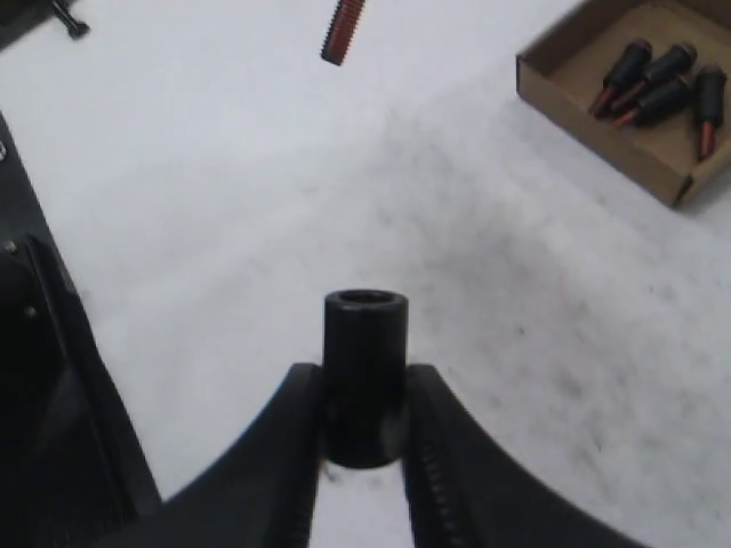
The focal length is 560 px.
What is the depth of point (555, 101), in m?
0.403
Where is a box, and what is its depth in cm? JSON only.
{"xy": [547, 70], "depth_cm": 43.8}
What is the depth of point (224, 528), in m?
0.062
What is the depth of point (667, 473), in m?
0.312
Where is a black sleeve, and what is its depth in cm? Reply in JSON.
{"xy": [366, 362], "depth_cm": 11.0}
